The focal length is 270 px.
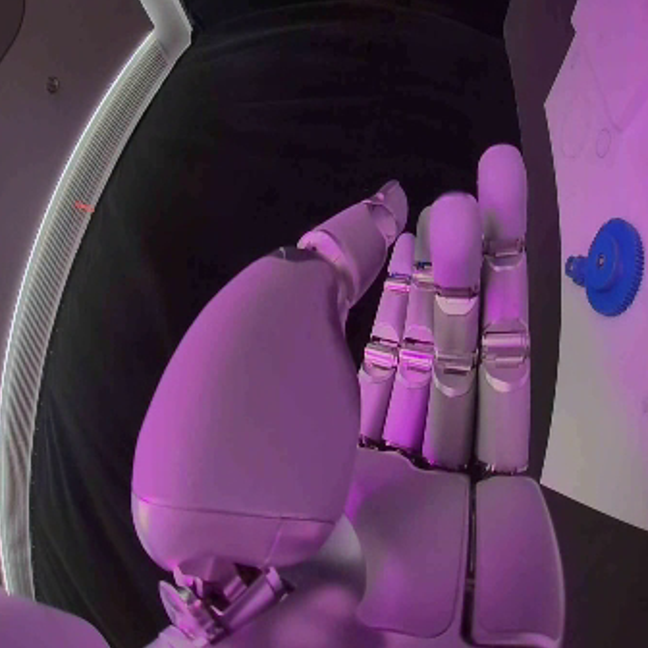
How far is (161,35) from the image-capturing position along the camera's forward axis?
108.7cm

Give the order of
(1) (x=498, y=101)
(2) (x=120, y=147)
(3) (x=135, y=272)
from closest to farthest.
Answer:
(1) (x=498, y=101), (3) (x=135, y=272), (2) (x=120, y=147)

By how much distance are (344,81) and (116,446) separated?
1.278 m

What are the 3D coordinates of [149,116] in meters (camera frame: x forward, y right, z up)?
(1.105, -1.000, 0.911)

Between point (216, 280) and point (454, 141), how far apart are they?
0.752 metres

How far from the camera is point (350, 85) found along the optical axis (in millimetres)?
725

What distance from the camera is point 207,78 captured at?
0.986 metres

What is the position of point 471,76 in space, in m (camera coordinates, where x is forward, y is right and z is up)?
(0.620, 0.484, 0.640)

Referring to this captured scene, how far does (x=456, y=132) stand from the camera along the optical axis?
0.608 meters

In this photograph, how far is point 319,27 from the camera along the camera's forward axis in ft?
2.679

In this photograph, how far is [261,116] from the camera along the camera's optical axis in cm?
81.0

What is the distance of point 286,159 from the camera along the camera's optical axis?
743mm

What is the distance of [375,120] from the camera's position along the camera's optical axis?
68.0cm

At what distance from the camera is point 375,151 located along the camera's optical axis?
2.183 ft

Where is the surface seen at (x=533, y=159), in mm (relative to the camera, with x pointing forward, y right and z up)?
(282, 310, 189)

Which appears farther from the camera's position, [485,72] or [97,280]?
[97,280]

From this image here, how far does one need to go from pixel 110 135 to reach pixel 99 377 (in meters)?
1.122

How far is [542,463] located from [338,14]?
1.322m

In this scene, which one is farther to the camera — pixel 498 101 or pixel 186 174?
pixel 186 174

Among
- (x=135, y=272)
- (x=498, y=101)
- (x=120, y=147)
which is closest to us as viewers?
(x=498, y=101)

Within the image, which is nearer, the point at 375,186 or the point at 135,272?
the point at 375,186

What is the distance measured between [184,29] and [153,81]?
0.345 metres

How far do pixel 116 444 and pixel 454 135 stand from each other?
1340mm
